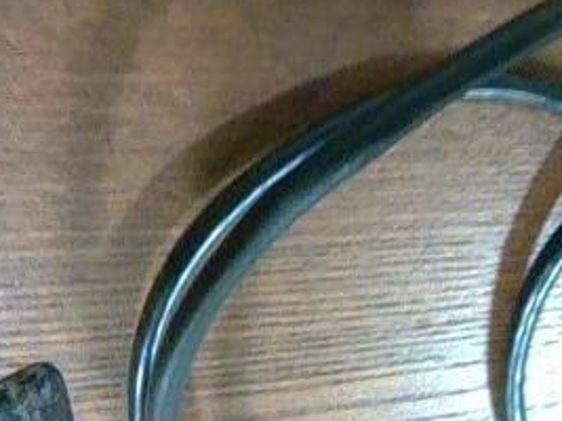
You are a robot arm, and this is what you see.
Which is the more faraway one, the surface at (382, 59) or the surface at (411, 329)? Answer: the surface at (411, 329)
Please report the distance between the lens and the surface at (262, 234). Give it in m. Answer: 0.125 m
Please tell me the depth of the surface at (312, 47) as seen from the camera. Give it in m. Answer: 0.117 m
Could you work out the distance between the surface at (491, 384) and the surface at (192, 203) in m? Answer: 0.078 m
